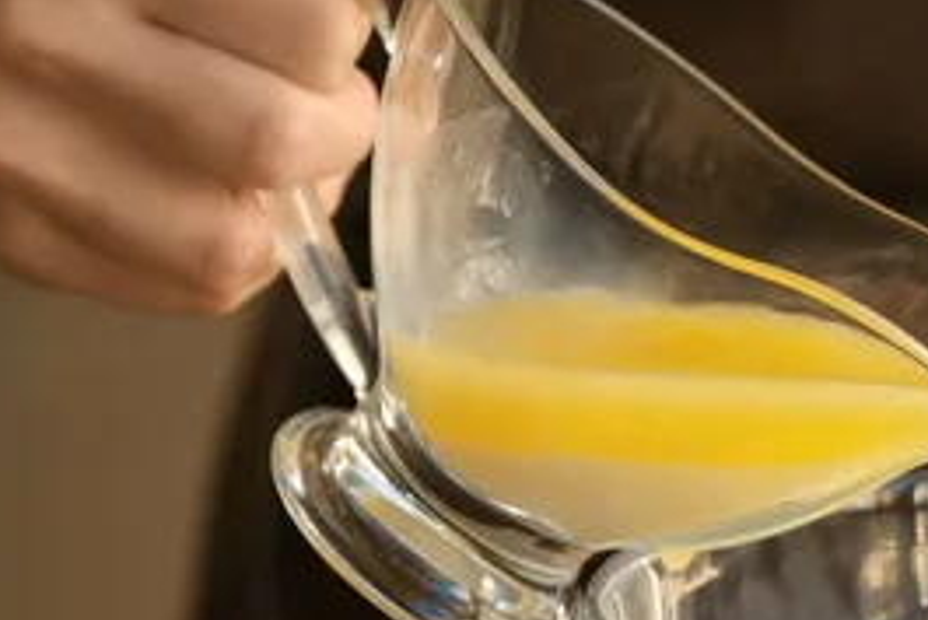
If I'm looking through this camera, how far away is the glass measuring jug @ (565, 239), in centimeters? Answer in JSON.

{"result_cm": 67.0}

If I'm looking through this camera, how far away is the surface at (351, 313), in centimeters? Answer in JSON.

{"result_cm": 69.4}

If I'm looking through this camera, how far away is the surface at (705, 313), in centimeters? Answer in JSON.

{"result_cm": 67.1}

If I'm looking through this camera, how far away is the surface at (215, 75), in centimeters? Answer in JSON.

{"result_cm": 69.6}

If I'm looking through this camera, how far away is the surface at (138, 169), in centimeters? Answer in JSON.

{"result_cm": 72.9}

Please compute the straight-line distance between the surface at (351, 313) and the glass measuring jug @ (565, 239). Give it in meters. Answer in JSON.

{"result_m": 0.049}

